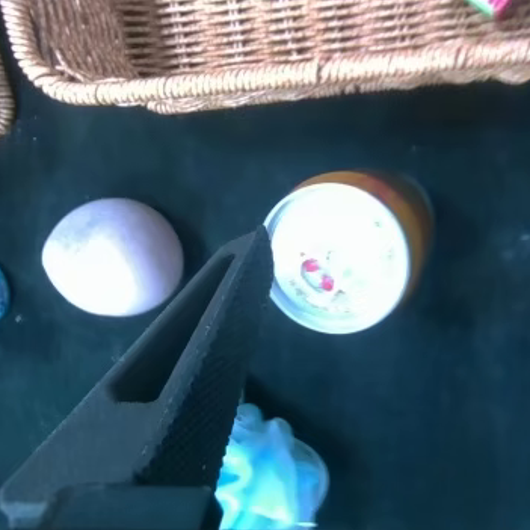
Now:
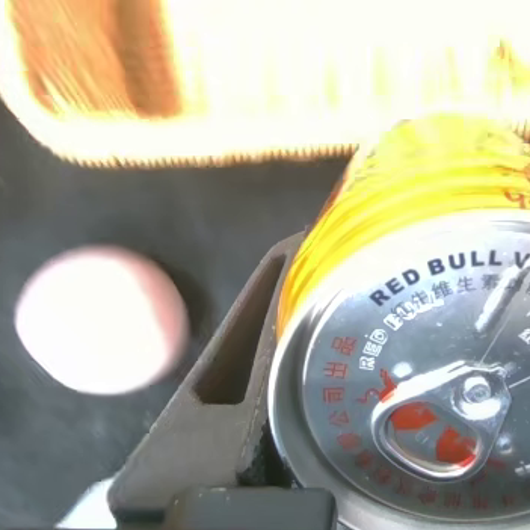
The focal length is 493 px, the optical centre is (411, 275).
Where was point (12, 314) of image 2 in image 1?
[45, 254]
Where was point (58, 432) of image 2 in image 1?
[83, 358]
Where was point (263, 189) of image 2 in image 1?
[246, 142]
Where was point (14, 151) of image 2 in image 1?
[42, 111]
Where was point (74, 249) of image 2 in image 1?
[92, 197]
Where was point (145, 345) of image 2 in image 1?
[140, 276]
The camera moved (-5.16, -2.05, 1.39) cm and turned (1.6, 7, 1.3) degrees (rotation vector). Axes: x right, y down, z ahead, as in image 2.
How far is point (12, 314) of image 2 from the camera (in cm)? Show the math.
Same point in image 1: (45, 254)
Lens distortion: too large to triangulate
Estimated depth ≈ 26.5 cm
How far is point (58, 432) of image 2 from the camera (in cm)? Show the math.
Same point in image 1: (83, 358)
Lens distortion: too large to triangulate
Estimated depth ≈ 28.1 cm
